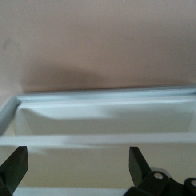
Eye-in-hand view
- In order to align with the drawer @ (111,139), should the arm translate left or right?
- right
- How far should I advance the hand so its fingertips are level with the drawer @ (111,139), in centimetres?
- around 1.6 centimetres
